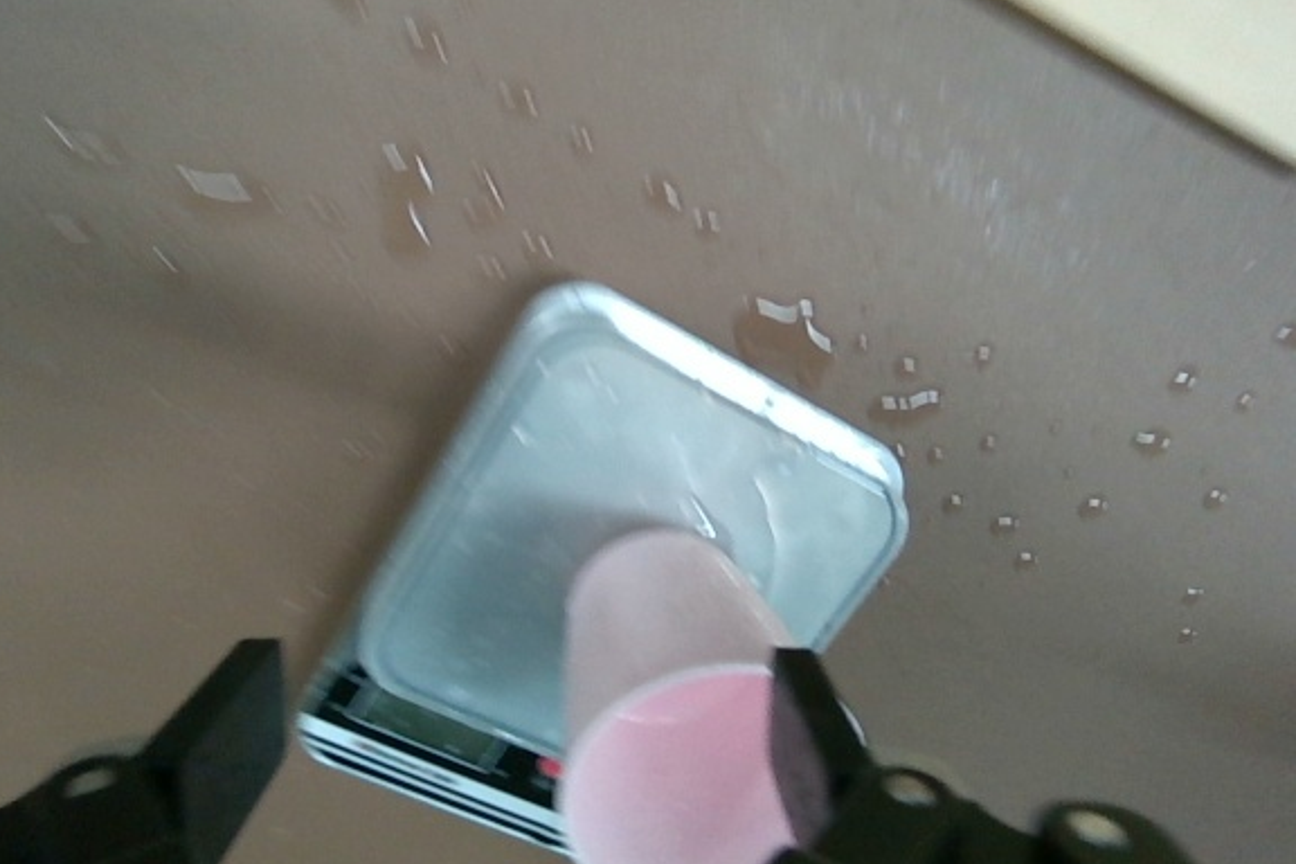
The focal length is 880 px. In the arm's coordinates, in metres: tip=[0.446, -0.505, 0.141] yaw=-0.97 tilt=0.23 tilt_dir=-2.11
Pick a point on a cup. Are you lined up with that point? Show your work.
Cup: at (637, 709)
Spot straight below the gripper: (514, 469)
Error right in the image ≈ 0.028 m
Error up in the image ≈ -0.039 m
Image right, in the arm's axes = (cos(yaw), sin(yaw)) = (cos(-0.97), sin(-0.97)) = (0.565, -0.825)
Image up, in the arm's axes = (-sin(yaw), cos(yaw)) = (0.825, 0.565)
Move = error right × image right + error up × image up = 0.028 × (0.565, -0.825) + (-0.039) × (0.825, 0.565) = (-0.016, -0.045) m
Target = tip + move = (0.446, -0.505) + (-0.016, -0.045) = (0.430, -0.550) m
Length of the move = √((-0.016)² + (-0.045)²) = 0.048 m
Lined up (within 0.02 m)? 0.048 ≥ 0.02, so no
